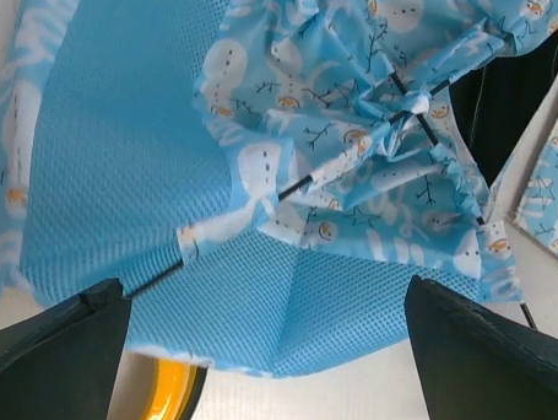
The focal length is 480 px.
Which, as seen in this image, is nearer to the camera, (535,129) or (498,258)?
(498,258)

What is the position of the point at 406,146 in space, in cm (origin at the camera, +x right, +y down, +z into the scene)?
(8.8, -4.3, 33.5)

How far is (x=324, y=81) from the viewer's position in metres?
0.35

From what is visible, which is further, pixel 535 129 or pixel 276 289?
pixel 535 129

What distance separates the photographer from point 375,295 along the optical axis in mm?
326

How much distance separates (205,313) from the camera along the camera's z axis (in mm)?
277

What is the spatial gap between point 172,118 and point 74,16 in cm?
7.1

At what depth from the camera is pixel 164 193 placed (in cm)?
23.6

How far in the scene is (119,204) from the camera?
0.23 m

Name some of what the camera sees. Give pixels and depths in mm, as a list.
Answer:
- tent (282, 178): 270 mm

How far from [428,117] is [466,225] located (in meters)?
0.08

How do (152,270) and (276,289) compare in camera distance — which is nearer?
(152,270)

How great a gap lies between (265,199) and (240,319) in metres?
0.08

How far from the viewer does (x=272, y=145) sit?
0.27 metres

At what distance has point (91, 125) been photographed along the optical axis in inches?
9.62

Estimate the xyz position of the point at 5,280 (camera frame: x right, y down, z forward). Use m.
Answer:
(-0.125, 0.032, 0.215)

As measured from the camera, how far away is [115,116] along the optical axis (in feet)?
0.84

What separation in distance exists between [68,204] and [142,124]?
0.06m
